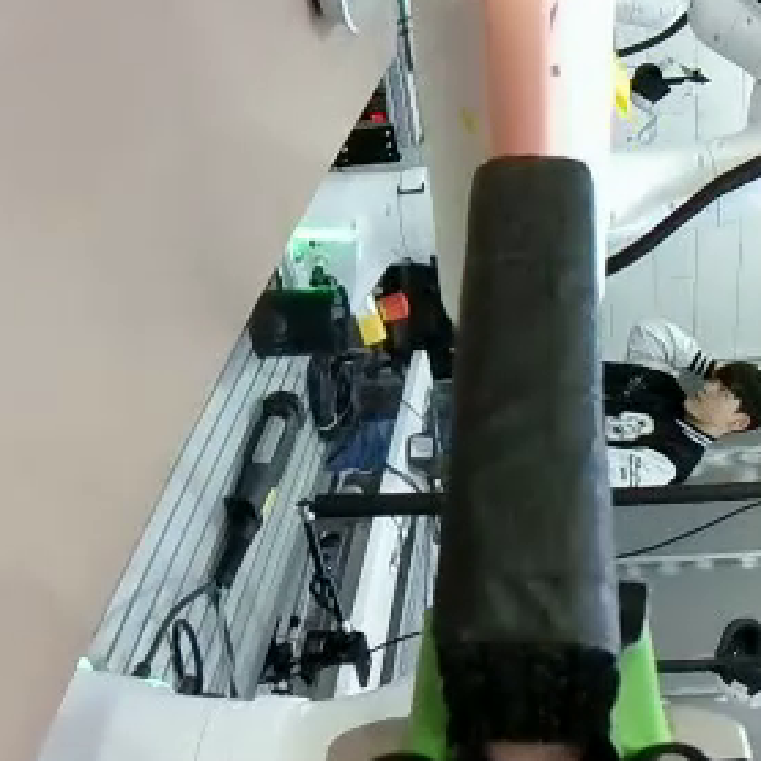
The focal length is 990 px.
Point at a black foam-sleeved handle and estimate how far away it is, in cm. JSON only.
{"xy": [526, 628], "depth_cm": 9.9}
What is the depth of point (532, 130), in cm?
15.4
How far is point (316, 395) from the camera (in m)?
1.235
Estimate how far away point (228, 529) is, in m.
0.973
